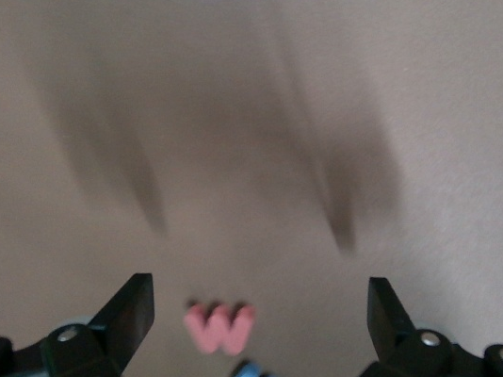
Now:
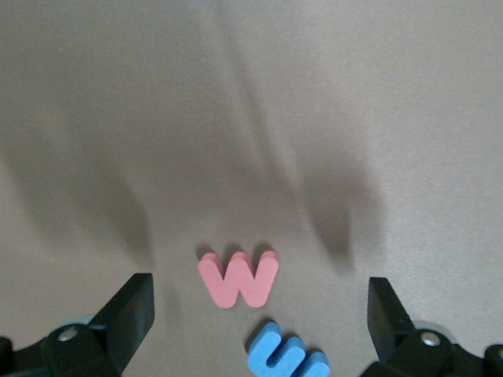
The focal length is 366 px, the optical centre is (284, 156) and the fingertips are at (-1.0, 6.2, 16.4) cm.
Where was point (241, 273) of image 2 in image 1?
[220, 327]
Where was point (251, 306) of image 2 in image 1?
[229, 355]
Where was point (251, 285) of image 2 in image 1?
[229, 337]
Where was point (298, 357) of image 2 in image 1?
out of view
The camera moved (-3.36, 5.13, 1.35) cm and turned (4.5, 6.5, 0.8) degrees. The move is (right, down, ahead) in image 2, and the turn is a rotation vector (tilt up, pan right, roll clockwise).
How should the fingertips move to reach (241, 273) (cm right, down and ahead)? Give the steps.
In image 1: (220, 327)
Lens distortion: small
With the camera's turn undone = (220, 327) rotated by (-4.5, -6.5, -0.8) degrees = (175, 370)
Shift in y = 370 - 273 = 97 px
Pixels from centre = 370 - 156 = 214 px
Depth = (focal length * move down - pixels from centre * move ahead) / shift = (366 * 5.13 - 214 * 1.35) / 97 = (1877.58 - 288.9) / 97 = 1588.68 / 97 = 16.4 cm
Right of the camera = (x - centre x) * depth / focal length = (241 - 284) * 16.4 / 366 = -1.9 cm
Down from the camera = (y - centre y) * depth / focal length = (273 - 156) * 16.4 / 366 = 5.2 cm
Offset = (right, down, depth) - fingertips = (-1.9, 5.2, 16.4) - (-1.0, 6.2, 16.4) = (-0.9, -1.0, 0.0) cm
Between the fingers? yes
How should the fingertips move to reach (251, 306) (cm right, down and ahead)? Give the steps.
In image 1: (229, 355)
Lens distortion: small
With the camera's turn undone = (229, 355) rotated by (-4.5, -6.5, -0.8) degrees = (185, 401)
Shift in y = 401 - 306 = 95 px
Pixels from centre = 401 - 156 = 245 px
Depth = (focal length * move down - pixels from centre * move ahead) / shift = (366 * 5.13 - 245 * 1.35) / 95 = (1877.58 - 330.75) / 95 = 1546.83 / 95 = 16.3 cm
Right of the camera = (x - centre x) * depth / focal length = (251 - 284) * 16.3 / 366 = -1.5 cm
Down from the camera = (y - centre y) * depth / focal length = (306 - 156) * 16.3 / 366 = 6.7 cm
Offset = (right, down, depth) - fingertips = (-1.5, 6.7, 16.3) - (-1.0, 6.2, 16.4) = (-0.5, 0.5, -0.1) cm
Between the fingers? yes
